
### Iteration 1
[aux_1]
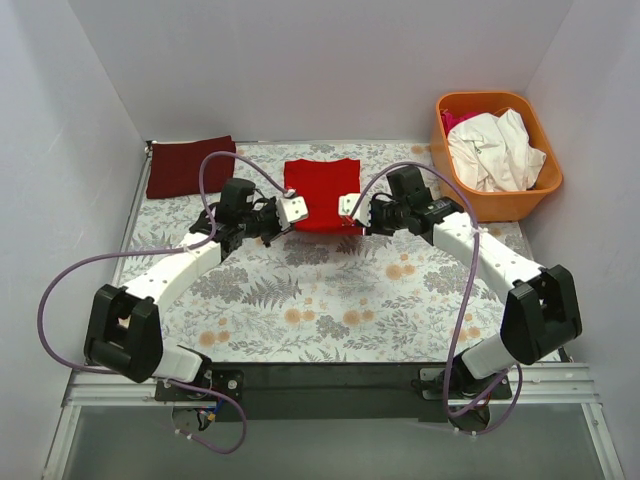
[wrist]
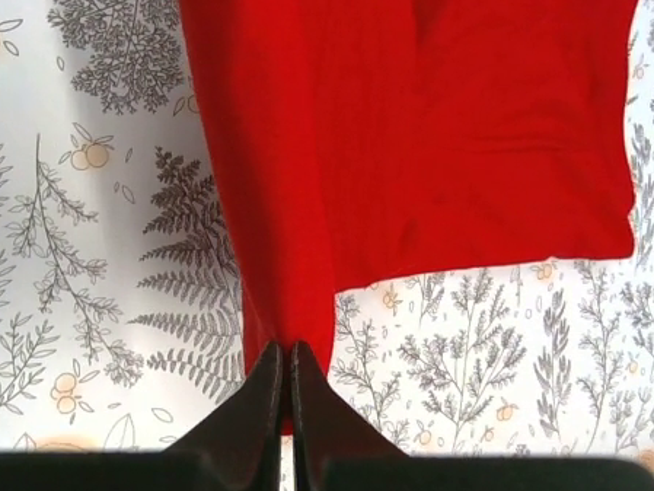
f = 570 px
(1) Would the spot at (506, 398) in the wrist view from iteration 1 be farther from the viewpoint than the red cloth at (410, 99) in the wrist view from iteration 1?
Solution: yes

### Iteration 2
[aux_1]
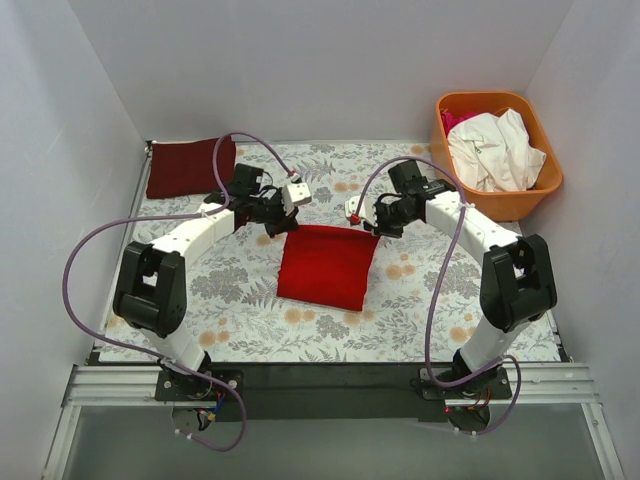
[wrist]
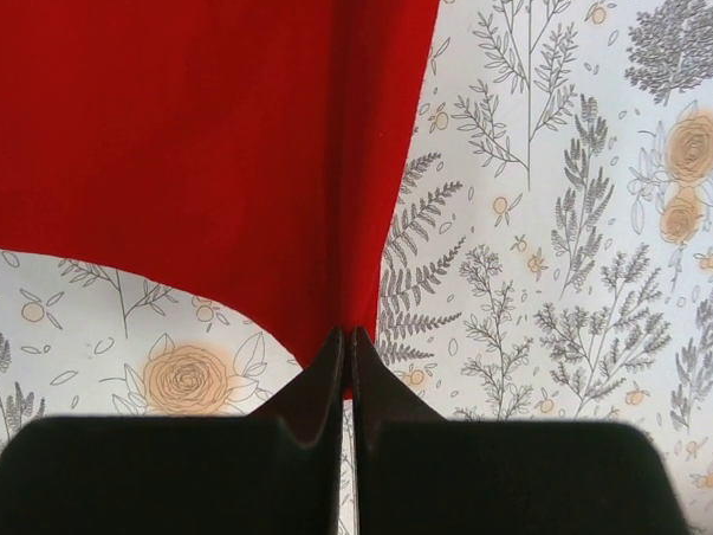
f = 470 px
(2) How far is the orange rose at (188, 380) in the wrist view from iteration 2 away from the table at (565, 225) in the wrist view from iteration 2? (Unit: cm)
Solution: Roughly 22.2 cm.

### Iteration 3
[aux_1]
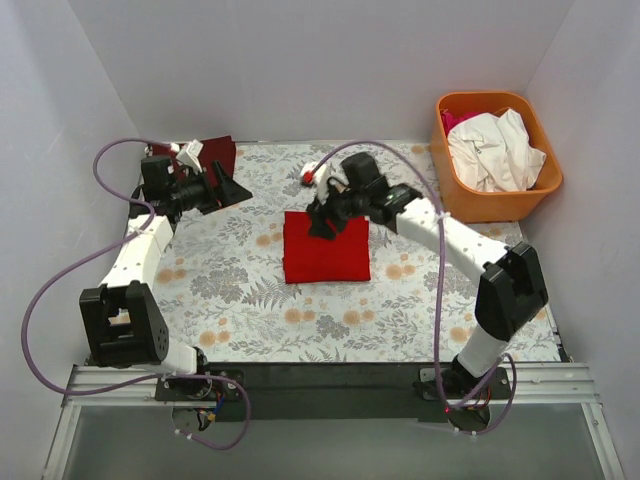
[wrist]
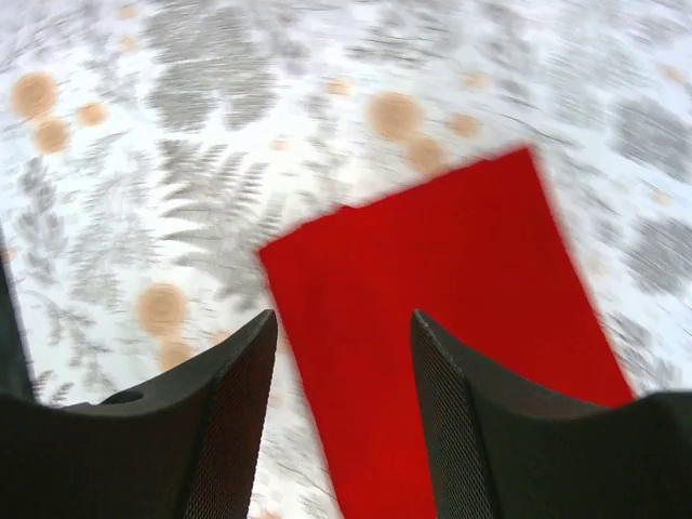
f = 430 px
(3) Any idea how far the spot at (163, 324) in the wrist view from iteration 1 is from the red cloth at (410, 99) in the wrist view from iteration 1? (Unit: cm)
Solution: Estimated: 17.5 cm.
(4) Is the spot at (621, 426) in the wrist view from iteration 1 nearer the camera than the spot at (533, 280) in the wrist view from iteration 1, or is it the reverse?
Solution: That's the spot at (533, 280) in the wrist view from iteration 1.
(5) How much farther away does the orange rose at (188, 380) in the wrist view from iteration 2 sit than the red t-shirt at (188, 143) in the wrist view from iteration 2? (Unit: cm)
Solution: The orange rose at (188, 380) in the wrist view from iteration 2 is farther by 5.3 cm.
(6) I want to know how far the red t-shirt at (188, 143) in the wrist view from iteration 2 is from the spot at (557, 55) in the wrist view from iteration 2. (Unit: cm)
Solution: Around 18.9 cm.
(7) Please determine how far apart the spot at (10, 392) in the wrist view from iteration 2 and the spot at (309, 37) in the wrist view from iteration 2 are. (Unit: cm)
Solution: Approximately 21.0 cm.
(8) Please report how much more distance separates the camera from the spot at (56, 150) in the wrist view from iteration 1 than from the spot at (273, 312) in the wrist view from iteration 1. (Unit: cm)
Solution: The spot at (56, 150) in the wrist view from iteration 1 sits 9.6 cm further back.
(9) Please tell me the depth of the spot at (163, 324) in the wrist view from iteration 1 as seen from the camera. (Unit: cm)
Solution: The camera is 27.3 cm from the spot at (163, 324) in the wrist view from iteration 1.
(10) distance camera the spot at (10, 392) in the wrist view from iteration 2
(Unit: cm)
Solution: The spot at (10, 392) in the wrist view from iteration 2 sits about 21.5 cm away.
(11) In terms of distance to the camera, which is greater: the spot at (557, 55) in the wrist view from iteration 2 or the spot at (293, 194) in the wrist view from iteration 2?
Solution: The spot at (557, 55) in the wrist view from iteration 2 sits farther back.
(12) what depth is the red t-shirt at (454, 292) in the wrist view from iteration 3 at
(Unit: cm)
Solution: The red t-shirt at (454, 292) in the wrist view from iteration 3 sits about 30.9 cm away.
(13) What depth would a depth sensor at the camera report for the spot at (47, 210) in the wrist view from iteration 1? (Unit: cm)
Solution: The spot at (47, 210) in the wrist view from iteration 1 sits about 24.5 cm away.
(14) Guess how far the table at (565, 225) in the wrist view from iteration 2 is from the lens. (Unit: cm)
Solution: It's roughly 26.4 cm from the lens.
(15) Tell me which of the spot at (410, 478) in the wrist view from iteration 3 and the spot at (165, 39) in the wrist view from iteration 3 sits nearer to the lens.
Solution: the spot at (410, 478) in the wrist view from iteration 3
